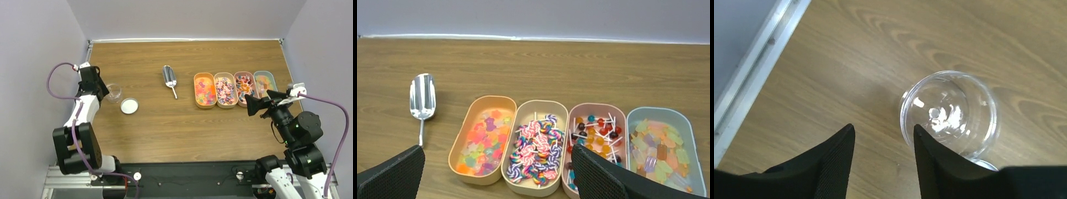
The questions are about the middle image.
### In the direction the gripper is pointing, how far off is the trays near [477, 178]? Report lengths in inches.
Around 4.8 in to go.

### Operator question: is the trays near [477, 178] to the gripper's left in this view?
yes

